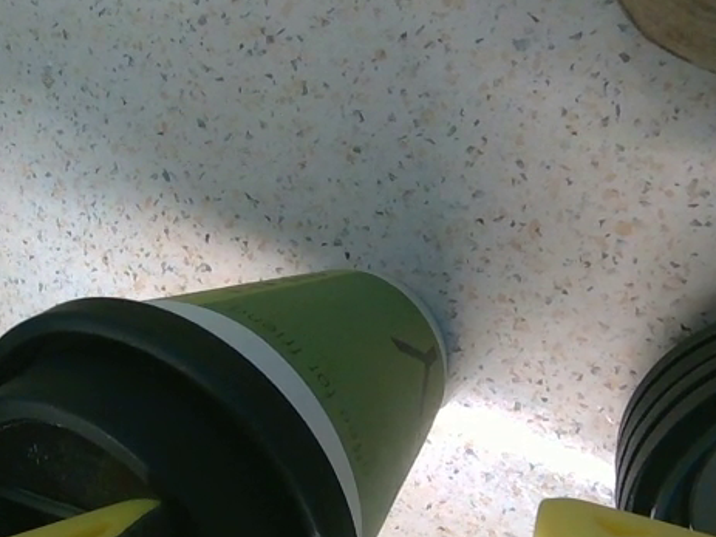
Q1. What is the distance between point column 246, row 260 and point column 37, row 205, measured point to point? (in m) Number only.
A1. 0.113

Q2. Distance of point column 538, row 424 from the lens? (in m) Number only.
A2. 0.191

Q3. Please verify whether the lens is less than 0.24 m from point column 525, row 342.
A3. yes

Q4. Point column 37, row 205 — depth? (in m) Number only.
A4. 0.269

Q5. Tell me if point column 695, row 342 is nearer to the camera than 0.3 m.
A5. yes

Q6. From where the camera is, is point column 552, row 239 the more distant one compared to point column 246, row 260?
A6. no

